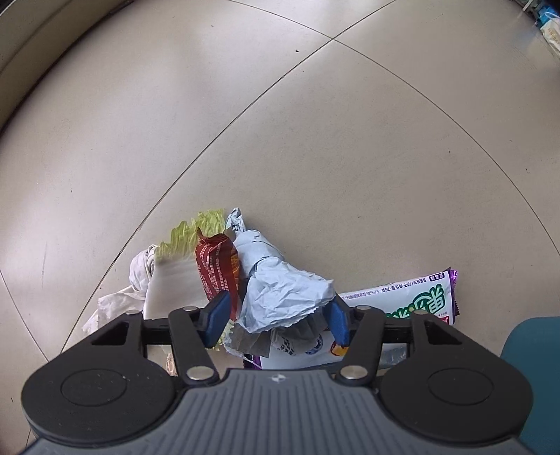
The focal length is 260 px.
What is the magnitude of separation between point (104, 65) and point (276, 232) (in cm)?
38.1

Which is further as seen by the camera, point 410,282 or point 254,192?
point 254,192

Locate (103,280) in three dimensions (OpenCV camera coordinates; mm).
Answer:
(-183, 52, 219)

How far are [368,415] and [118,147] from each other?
0.321m

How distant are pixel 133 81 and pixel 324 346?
0.378 meters

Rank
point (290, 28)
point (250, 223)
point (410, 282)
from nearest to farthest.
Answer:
point (410, 282)
point (250, 223)
point (290, 28)

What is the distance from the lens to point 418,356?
0.061m

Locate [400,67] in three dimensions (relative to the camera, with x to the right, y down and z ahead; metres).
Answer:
(0.164, -0.226, 0.288)

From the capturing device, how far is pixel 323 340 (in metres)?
0.164

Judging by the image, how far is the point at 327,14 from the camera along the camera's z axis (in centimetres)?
30.8

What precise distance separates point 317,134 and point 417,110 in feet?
0.467

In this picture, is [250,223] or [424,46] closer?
[250,223]

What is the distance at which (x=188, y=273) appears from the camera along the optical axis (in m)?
0.204

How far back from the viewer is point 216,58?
10.97 inches

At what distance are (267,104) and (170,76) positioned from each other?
13.9 centimetres

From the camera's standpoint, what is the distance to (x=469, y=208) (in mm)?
249

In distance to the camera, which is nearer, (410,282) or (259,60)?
(410,282)

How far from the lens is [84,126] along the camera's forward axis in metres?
0.255

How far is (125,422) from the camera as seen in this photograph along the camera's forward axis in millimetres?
36

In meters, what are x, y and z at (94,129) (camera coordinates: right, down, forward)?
(-0.242, -0.128, 0.255)

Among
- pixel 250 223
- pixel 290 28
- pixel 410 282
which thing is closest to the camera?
pixel 410 282

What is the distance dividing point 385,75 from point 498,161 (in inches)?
7.87

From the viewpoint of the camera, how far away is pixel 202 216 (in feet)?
0.714
